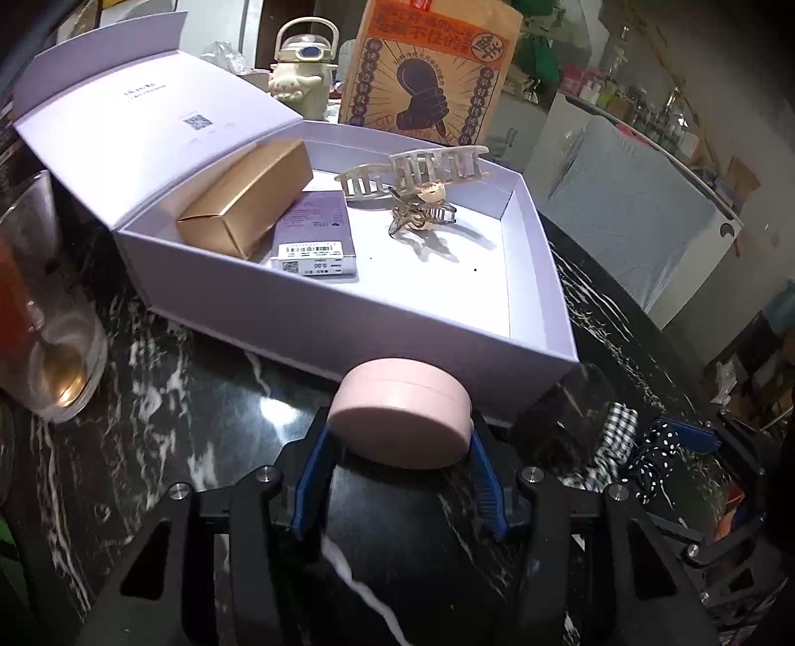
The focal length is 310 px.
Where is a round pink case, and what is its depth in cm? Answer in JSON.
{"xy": [404, 413], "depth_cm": 8.4}
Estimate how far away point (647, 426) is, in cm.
16.0
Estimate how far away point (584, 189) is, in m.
0.636
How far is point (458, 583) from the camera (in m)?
0.093
